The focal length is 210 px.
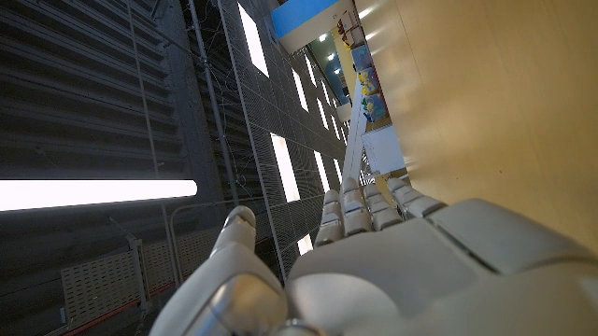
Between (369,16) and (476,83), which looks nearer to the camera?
(476,83)

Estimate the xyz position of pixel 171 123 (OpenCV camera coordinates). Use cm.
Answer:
(-200.1, -78.8, 321.6)

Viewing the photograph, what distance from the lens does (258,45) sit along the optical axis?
404.2 centimetres

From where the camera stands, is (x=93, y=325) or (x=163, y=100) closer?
(x=93, y=325)

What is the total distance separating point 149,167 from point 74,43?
1.474 metres

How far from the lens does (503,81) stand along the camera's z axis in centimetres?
21.5

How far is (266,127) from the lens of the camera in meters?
3.339

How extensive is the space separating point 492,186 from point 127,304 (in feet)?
6.280

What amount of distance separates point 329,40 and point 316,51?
47.5cm

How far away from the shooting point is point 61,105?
6.983ft

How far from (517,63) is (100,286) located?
75.60 inches

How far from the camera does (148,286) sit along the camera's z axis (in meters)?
1.474

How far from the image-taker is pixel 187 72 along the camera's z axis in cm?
331.7

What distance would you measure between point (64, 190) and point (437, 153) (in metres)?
1.735

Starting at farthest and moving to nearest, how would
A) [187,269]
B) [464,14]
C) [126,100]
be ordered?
[126,100] → [187,269] → [464,14]

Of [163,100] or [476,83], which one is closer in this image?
[476,83]

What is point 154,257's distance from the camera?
1.580 meters

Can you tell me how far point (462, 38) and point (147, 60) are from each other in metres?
4.168

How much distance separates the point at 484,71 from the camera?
0.240m

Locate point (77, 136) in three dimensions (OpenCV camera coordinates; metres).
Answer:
(-2.334, -0.405, 2.165)

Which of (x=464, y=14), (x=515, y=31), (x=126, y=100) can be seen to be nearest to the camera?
(x=515, y=31)

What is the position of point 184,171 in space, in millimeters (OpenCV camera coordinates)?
(-1745, -104, 3121)

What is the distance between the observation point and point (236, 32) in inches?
133.72
